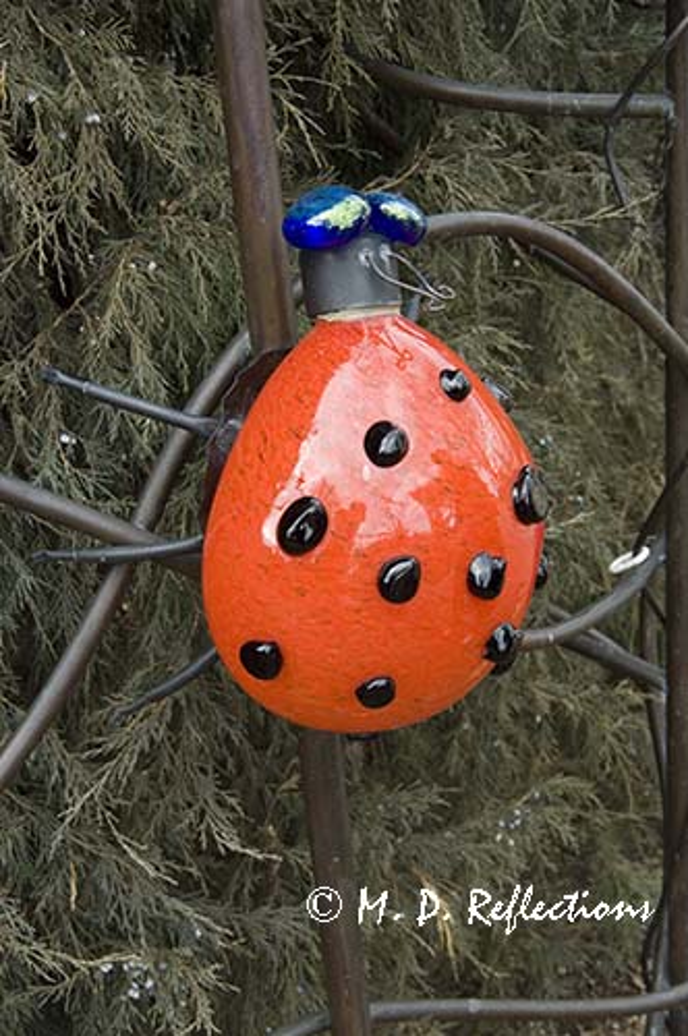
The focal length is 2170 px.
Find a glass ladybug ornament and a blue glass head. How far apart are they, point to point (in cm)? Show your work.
Glass ladybug ornament: pixel (369, 502), depth ≈ 122.9 cm
Blue glass head: pixel (351, 218), depth ≈ 126.6 cm
Difference across the image ≈ 16.7 cm
Depth difference = 126.6 − 122.9 = 3.7 cm
Distance = √(difference across the image² + depth difference²) = √(16.7² + 3.7²) = 17.1 cm
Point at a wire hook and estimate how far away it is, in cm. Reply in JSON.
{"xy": [421, 278], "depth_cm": 131.6}
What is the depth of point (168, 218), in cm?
184.1
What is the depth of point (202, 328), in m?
1.888
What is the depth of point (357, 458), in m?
1.231
